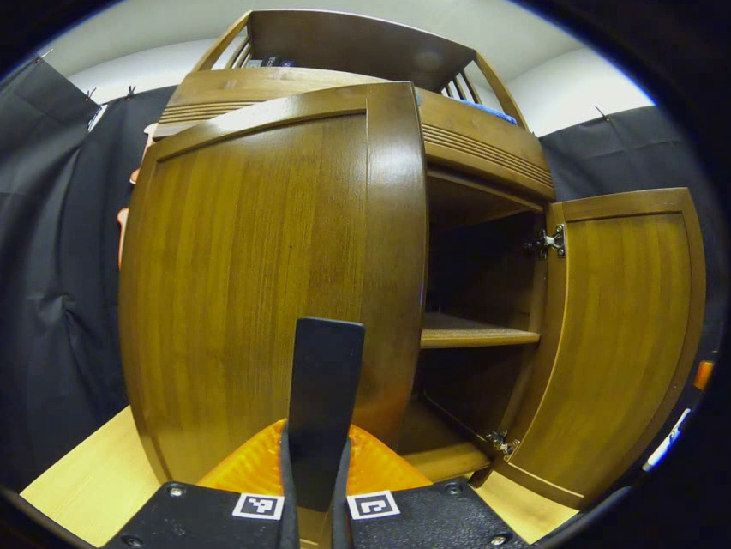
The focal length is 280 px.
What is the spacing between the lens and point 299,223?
6.52 inches

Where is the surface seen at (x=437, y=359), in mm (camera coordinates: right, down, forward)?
(190, 240, 652)

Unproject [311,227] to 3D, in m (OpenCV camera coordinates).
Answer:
(-0.032, -0.033, 0.164)

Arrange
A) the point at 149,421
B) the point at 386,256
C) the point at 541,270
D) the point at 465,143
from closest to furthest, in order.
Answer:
the point at 386,256 → the point at 149,421 → the point at 465,143 → the point at 541,270

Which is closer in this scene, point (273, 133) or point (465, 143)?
point (273, 133)

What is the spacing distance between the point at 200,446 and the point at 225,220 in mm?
232

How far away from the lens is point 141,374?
0.183 m

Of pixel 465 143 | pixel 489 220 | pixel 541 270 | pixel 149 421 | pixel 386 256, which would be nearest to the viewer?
pixel 386 256

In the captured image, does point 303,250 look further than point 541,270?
No

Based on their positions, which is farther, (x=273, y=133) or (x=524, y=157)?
(x=524, y=157)

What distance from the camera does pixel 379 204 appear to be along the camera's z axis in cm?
15.4

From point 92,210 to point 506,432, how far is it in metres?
1.302

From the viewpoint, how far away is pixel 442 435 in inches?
18.63

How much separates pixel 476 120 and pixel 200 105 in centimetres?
36.2

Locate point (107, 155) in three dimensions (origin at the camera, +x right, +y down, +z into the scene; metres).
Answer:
(-0.888, -0.527, 0.563)

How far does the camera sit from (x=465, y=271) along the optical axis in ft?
1.879

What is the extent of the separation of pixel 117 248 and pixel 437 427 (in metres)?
1.090

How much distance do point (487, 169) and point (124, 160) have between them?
106.1 centimetres

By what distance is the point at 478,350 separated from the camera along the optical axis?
50.2 centimetres

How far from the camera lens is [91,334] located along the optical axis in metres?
0.552

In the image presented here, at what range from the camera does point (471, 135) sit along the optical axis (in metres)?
0.309

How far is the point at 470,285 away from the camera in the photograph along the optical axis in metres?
0.556

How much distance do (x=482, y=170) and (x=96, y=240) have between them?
107.0 cm
